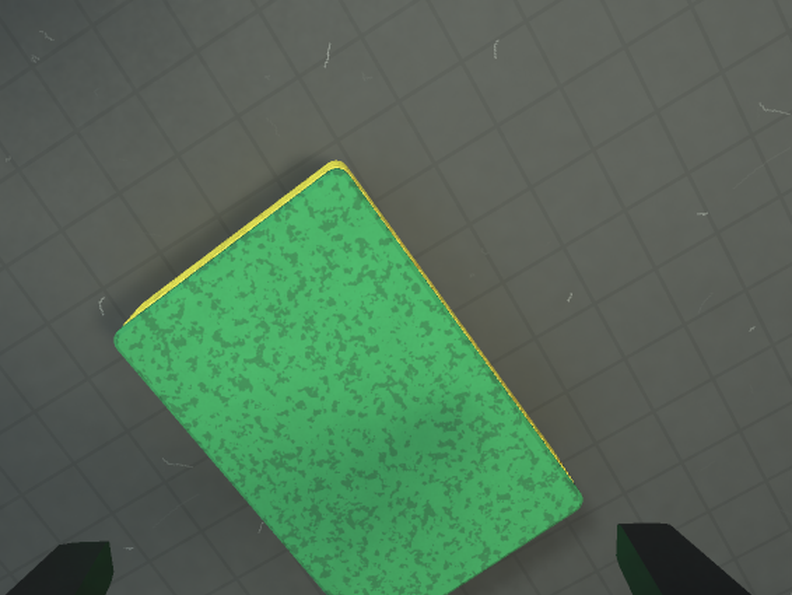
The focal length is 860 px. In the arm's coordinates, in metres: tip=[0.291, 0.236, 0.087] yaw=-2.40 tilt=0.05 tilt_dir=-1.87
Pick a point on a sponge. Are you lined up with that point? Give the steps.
Sponge: at (349, 405)
Going straight down, the gripper lands at: (349, 391)
Gap right in the picture ≈ 0.000 m
Gap up in the picture ≈ -0.003 m
Picture right, in the arm's axes = (cos(yaw), sin(yaw)) = (cos(-2.40), sin(-2.40)) = (-0.737, -0.675)
Picture up, in the arm's axes = (-sin(yaw), cos(yaw)) = (0.675, -0.737)
Move = gap right × picture right + gap up × picture up = 0.000 × (-0.737, -0.675) + (-0.003) × (0.675, -0.737) = (-0.002, 0.002) m
Target = tip + move = (0.291, 0.236) + (-0.002, 0.002) = (0.289, 0.238) m
Distance to move = √((-0.002)² + 0.002²) = 0.003 m
Lined up (within 0.02 m)? 0.003 < 0.02, so yes
